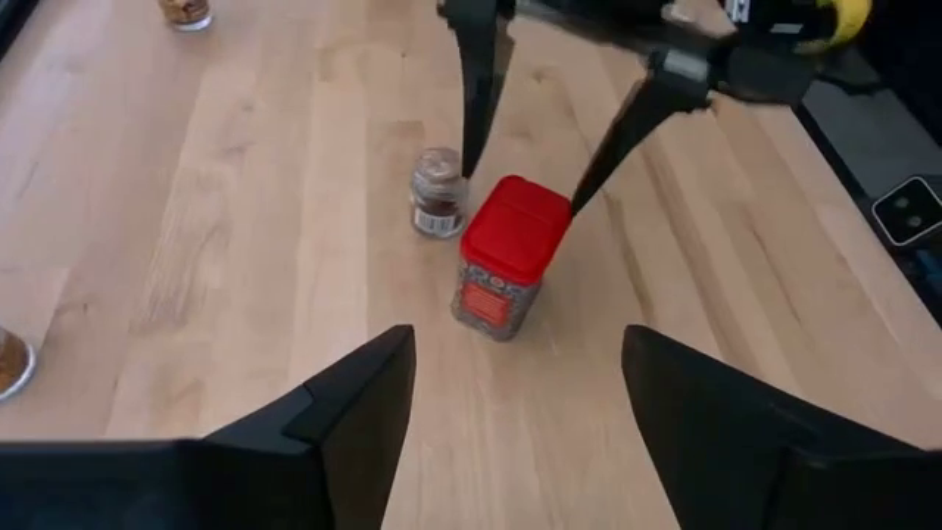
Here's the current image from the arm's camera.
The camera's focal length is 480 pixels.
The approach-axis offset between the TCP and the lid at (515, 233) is 0.150 m.
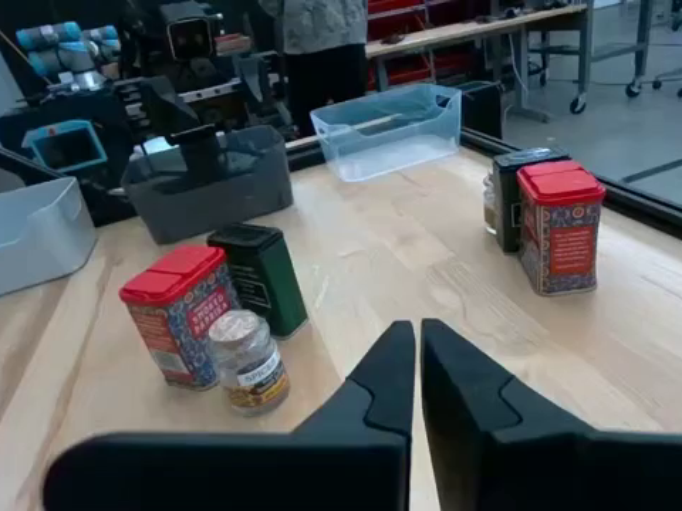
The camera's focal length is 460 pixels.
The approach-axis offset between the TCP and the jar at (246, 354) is 0.140 m.
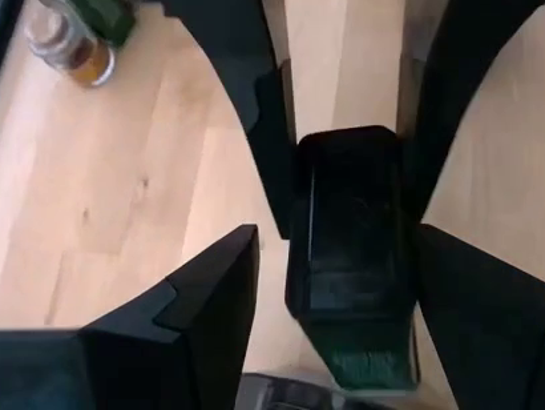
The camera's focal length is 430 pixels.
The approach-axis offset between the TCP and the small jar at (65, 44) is 0.226 m.
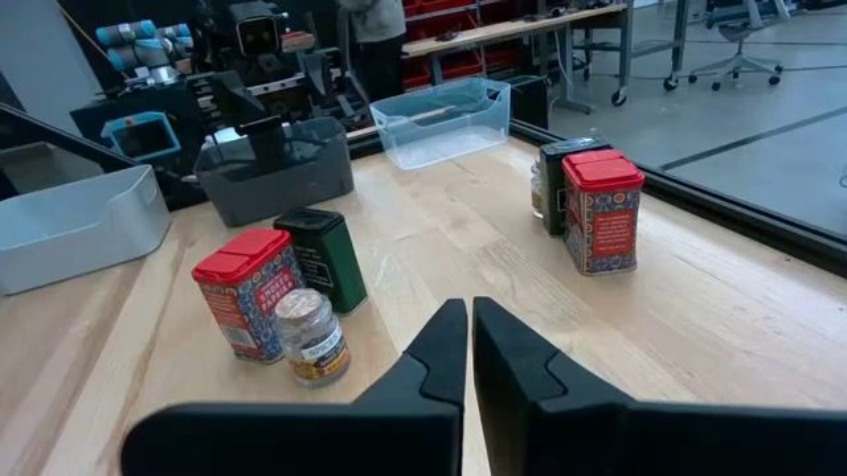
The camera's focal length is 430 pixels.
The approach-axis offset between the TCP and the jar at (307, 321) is 0.140 m.
